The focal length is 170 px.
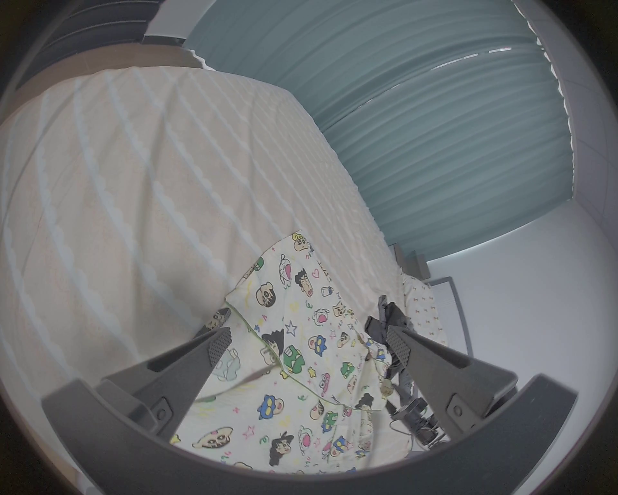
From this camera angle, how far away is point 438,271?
4.770ft

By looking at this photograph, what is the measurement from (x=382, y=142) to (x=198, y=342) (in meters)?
1.43

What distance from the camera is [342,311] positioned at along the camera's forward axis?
426mm

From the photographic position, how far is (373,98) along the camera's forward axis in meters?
0.86

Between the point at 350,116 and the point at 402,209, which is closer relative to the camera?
the point at 350,116

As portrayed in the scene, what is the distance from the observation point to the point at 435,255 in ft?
5.13

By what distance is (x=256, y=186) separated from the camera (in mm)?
330

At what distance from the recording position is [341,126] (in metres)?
1.05

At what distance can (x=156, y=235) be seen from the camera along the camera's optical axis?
0.16 metres

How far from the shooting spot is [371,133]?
1037mm

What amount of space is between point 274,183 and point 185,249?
264mm

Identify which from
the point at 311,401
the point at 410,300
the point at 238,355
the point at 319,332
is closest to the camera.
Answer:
the point at 238,355

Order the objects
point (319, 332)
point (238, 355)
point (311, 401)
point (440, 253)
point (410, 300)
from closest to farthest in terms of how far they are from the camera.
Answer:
1. point (238, 355)
2. point (311, 401)
3. point (319, 332)
4. point (410, 300)
5. point (440, 253)

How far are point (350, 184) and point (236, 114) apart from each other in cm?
76.2

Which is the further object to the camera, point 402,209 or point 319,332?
point 402,209

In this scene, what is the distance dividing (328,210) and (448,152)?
1225 millimetres

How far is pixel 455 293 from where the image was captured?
1.16 meters

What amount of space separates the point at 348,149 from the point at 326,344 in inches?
51.26

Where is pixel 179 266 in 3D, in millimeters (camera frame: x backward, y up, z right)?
(-175, -25, -159)

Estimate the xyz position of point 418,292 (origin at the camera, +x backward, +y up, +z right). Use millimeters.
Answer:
(-1198, -377, 922)

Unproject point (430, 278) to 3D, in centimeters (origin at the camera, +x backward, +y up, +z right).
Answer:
(-146.2, -32.6, 126.9)

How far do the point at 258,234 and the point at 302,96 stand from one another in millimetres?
1268
